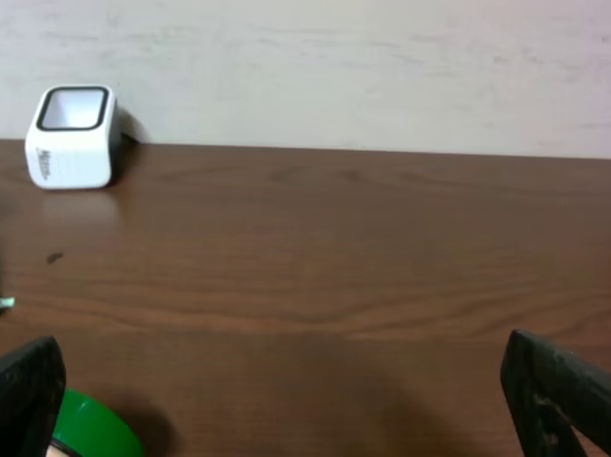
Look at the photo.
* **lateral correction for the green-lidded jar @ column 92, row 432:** left
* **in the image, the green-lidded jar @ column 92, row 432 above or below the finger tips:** below
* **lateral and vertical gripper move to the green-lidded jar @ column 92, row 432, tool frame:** left by 0.08 m, down by 0.10 m
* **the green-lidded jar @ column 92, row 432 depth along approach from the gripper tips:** 0.06 m
